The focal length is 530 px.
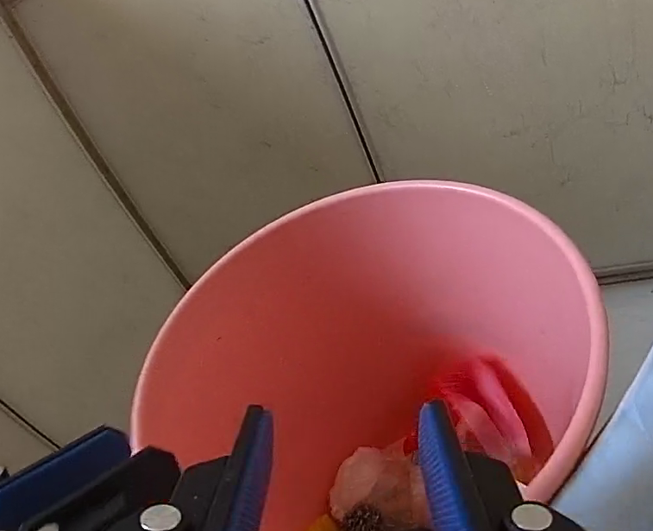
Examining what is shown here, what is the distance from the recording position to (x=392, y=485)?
13.75 inches

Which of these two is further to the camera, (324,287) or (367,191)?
(324,287)

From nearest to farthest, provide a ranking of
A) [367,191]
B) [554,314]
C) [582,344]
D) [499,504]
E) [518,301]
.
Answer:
[499,504] → [582,344] → [554,314] → [518,301] → [367,191]

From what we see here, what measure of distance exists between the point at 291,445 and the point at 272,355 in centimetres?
6.7

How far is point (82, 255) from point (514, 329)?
589 millimetres

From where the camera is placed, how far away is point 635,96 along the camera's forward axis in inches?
20.08

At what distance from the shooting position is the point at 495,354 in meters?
0.327

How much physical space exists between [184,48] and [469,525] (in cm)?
61.8

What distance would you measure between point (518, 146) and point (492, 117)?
49mm

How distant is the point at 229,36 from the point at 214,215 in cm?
28.2

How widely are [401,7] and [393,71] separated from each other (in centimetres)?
7.7

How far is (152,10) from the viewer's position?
1.799ft

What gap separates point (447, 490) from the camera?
0.088m

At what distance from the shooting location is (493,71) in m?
0.534

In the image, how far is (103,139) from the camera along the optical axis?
69.5 centimetres

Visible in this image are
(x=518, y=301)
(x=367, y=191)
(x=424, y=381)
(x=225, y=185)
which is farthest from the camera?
(x=225, y=185)

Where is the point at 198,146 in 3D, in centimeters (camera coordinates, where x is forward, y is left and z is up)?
(68.1, 16.9, 15.8)

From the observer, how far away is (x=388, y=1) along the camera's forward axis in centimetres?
50.3

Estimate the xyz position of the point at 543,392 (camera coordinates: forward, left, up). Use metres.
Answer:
(0.287, -0.127, -0.074)

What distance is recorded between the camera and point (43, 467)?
0.146 m

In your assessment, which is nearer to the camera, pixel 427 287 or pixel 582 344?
pixel 582 344

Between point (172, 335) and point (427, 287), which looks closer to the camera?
point (172, 335)

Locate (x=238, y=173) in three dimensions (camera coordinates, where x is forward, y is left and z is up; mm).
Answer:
(700, 118, 124)
